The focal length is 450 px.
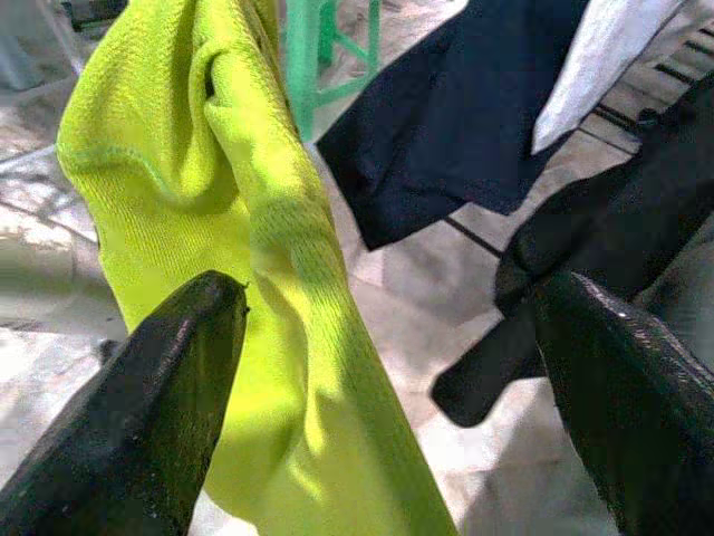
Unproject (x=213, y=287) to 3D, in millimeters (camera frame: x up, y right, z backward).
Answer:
(-5, -27, -87)

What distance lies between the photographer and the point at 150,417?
0.059 m

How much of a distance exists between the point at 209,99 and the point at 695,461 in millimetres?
136

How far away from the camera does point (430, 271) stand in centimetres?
91.7

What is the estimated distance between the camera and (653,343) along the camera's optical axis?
0.069 m

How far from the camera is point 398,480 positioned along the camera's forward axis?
3.44 inches

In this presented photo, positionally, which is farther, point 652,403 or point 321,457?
point 321,457

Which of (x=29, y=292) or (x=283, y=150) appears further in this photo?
(x=29, y=292)

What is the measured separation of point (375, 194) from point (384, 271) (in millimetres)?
450

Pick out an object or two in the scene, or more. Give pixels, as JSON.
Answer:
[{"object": "black garment", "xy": [604, 223]}, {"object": "navy garment", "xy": [446, 123]}, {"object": "lime-green knit shirt", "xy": [257, 278]}]

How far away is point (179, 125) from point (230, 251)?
0.046 metres

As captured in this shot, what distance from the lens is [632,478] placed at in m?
0.069

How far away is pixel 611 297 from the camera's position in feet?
0.271

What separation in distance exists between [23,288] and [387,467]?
1.051ft

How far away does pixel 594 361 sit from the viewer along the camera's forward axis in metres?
0.077

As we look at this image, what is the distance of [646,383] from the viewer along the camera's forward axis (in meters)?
0.065

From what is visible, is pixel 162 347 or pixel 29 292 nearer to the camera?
pixel 162 347

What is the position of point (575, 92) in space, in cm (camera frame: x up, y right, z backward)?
(13.2, 17.6, -35.4)
